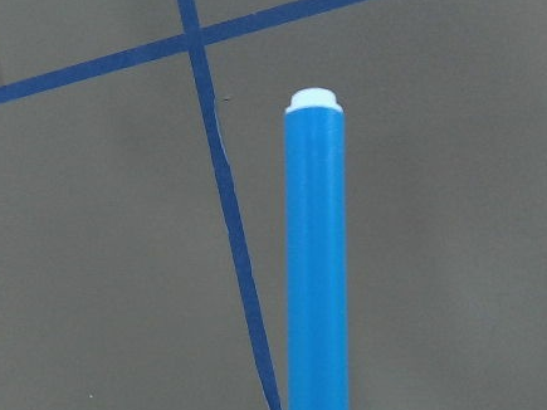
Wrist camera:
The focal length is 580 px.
<question>i need the depth for the spot at pixel 242,317</question>
<answer>0.345 m</answer>
<question>How much is the distance from the spot at pixel 252,237 to the spot at pixel 361,277?</question>
<answer>0.067 m</answer>
<question>In the actual world, the spot at pixel 352,273 is how far from the spot at pixel 537,310?</question>
<answer>0.101 m</answer>
<question>How far is the spot at pixel 372,271 to the spot at pixel 242,317?</question>
<answer>0.082 m</answer>
<question>Depth reading at the spot at pixel 252,237?</question>
<answer>0.341 m</answer>
<question>Work out how far the spot at pixel 185,331 is from the camera's viewpoint.</question>
<answer>0.351 m</answer>
<question>How far away does the spot at pixel 537,310 sit from the point where this was shot?</question>
<answer>0.316 m</answer>
<question>what is distance of the spot at pixel 352,273 to the camera</question>
<answer>0.332 m</answer>
